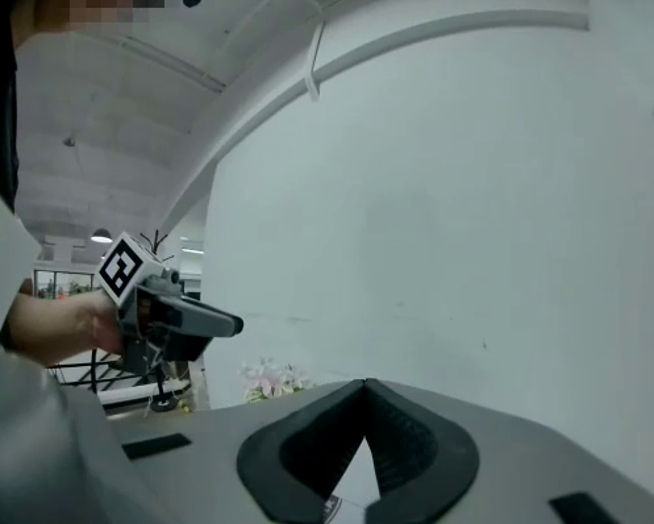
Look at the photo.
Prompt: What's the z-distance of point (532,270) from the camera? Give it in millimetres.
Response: Estimated at 285 mm.

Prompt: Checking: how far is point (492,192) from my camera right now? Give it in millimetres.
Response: About 359 mm.

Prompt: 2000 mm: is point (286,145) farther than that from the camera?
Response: no

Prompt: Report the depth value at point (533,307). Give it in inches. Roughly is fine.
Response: Point (533,307) sits about 11 in away.

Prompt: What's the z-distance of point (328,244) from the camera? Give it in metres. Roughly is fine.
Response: I'd say 0.64 m.

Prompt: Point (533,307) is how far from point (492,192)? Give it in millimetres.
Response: Estimated: 281 mm.

